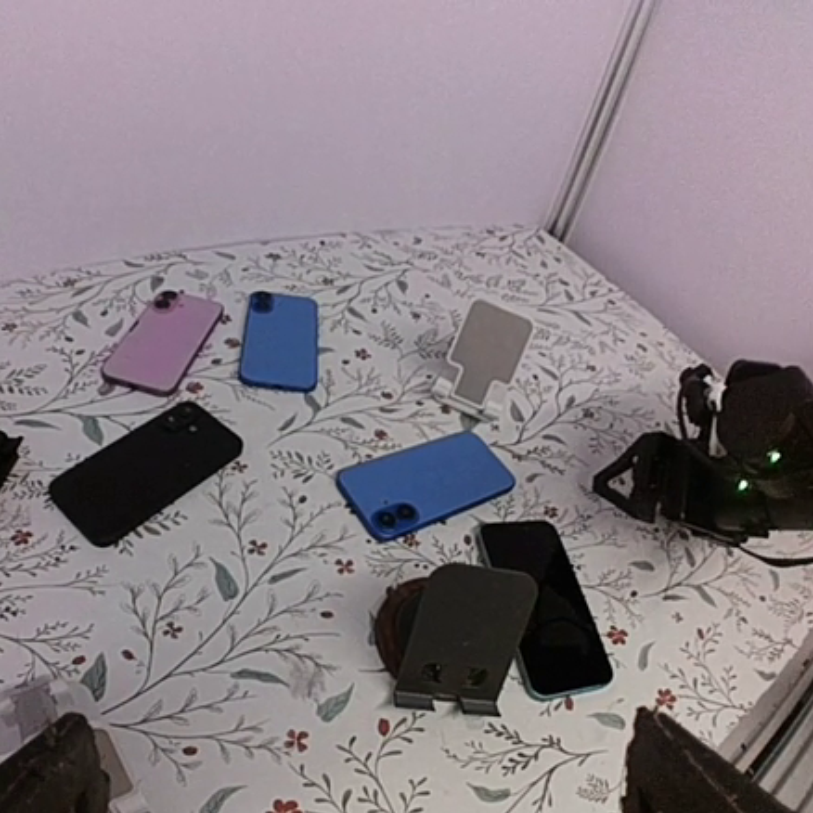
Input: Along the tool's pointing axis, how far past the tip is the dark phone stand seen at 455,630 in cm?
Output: The dark phone stand seen at 455,630 is 21.2 centimetres ahead.
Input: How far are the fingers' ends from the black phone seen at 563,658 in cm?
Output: Approximately 36.1 centimetres.
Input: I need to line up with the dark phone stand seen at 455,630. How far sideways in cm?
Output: About 5.4 centimetres right.
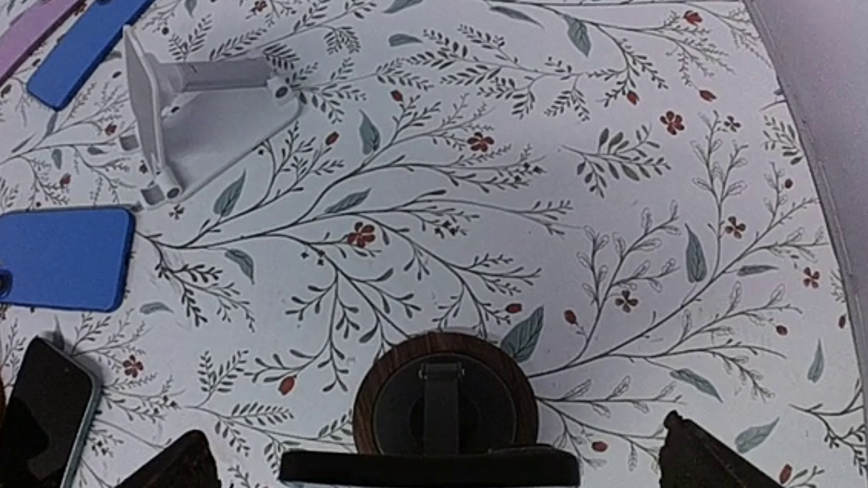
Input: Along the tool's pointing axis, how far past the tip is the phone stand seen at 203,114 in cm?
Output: The phone stand seen at 203,114 is 26.9 centimetres ahead.
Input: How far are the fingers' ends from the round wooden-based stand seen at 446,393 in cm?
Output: Approximately 14.2 centimetres.
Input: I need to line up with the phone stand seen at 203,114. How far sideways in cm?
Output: About 15.9 centimetres left.
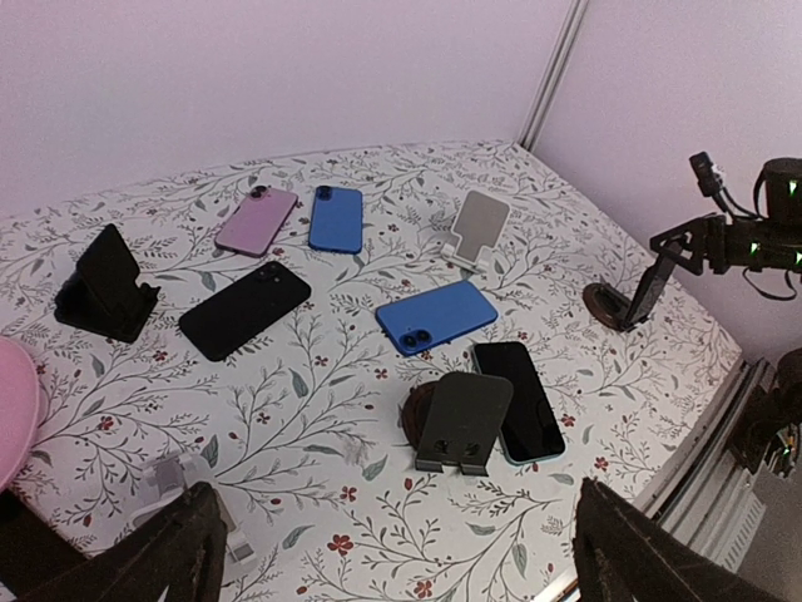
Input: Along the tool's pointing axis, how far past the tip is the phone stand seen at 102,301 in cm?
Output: The phone stand seen at 102,301 is 24.1 centimetres ahead.
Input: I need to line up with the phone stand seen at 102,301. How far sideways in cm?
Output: About 28.2 centimetres left.
